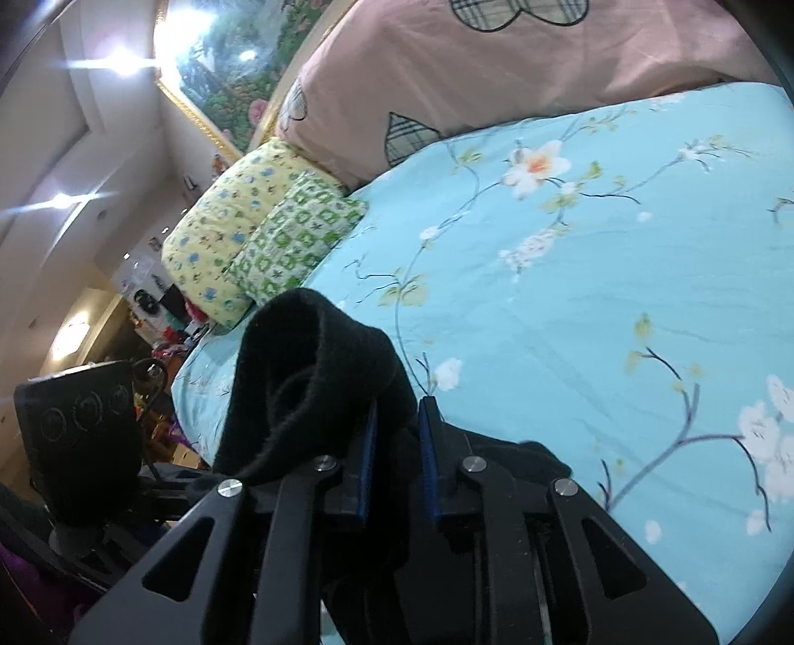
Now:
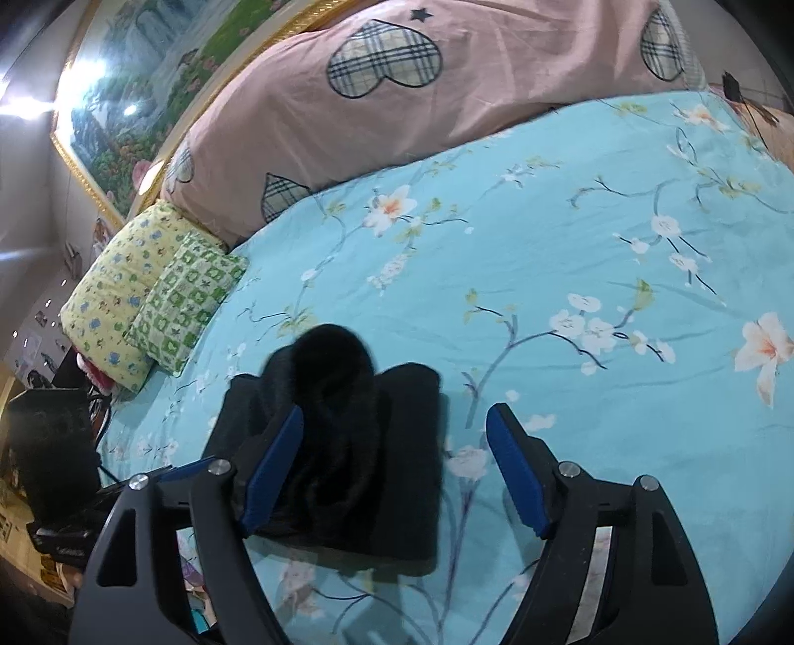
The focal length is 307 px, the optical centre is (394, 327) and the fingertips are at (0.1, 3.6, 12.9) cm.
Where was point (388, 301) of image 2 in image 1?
[524, 295]
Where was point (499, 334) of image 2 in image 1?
[670, 412]
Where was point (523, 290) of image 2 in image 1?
[716, 344]
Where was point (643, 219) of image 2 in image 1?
out of view
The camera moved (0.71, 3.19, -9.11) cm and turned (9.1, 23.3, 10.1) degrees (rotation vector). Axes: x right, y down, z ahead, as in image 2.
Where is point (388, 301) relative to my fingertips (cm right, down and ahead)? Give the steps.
Same point in image 1: (524, 295)
Lens distortion: too large to triangulate
Depth by eye ≈ 33.6 cm
Right of the camera = (x − centre x) × depth ÷ focal length = (388 − 394) × 33.6 ÷ 307 = -0.7 cm
Down from the camera = (y − centre y) × depth ÷ focal length = (301 − 327) × 33.6 ÷ 307 = -2.8 cm
From the fingertips = (right, down, depth) − fingertips = (-0.7, -2.8, 33.6) − (0.1, 3.6, 12.9) = (-0.8, -6.4, 20.7) cm
Is that point where the fingertips would close? no
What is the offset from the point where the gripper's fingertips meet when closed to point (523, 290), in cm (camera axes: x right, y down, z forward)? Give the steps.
Same point in image 1: (716, 344)
Lens distortion: too large to triangulate
Depth by eye ≈ 22.9 cm
Right of the camera ≈ 10.4 cm
Down from the camera ≈ -3.0 cm
From the fingertips = (right, down, depth) − fingertips = (10.4, -3.0, 22.9) − (0.1, 3.6, 12.9) = (10.3, -6.6, 10.0) cm
Is that point where the fingertips would close? no
